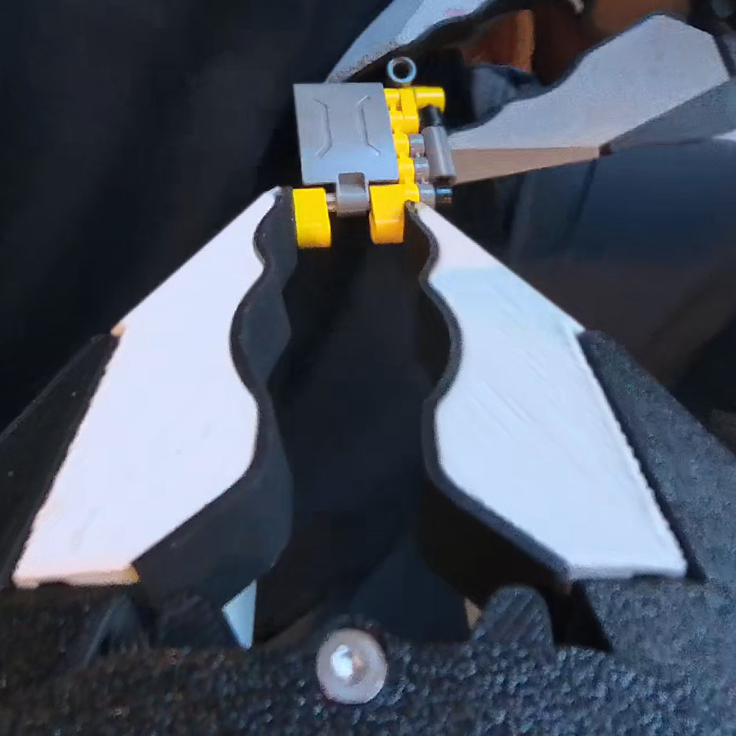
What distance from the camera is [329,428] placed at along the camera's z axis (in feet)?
0.71

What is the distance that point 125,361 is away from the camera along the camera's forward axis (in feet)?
0.29

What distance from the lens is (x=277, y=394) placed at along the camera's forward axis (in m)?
0.21

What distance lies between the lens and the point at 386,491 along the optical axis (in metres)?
0.24

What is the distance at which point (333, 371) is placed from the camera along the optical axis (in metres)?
0.21

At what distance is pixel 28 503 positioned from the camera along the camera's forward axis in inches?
2.82

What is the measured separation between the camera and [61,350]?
0.16 m

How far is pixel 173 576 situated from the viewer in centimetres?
6.8
